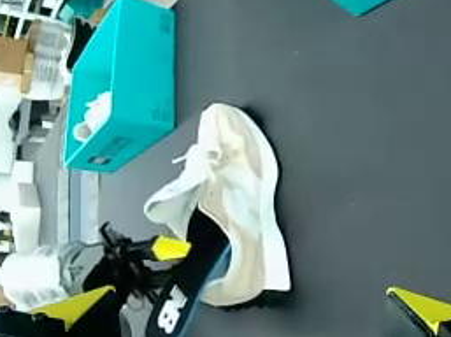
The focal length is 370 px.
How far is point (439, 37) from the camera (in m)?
0.334
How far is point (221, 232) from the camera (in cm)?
43.4
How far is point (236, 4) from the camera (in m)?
0.615
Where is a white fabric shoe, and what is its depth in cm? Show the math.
Position in the image: (230, 176)
Edges: (146, 213), (272, 199)
Apparent size = √((272 − 146)² + (213 − 199)²) = 127 px
True size ≈ 15.9 cm
Depth = focal length × true size ÷ apparent size = 370 × 15.9 ÷ 127 = 46.3 cm
